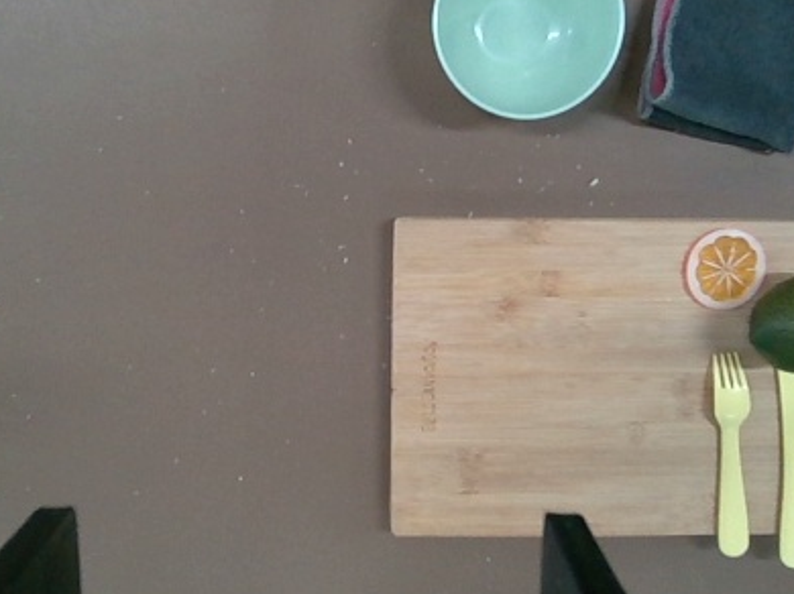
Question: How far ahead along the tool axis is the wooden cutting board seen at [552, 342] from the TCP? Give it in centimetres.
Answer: 39.1 cm in the pointing direction.

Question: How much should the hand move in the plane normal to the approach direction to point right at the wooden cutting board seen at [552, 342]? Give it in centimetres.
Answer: The gripper should go 14.5 cm right and 5.5 cm down.

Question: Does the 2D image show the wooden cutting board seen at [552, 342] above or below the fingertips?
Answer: In the 2D image, the wooden cutting board seen at [552, 342] is above the fingertips.

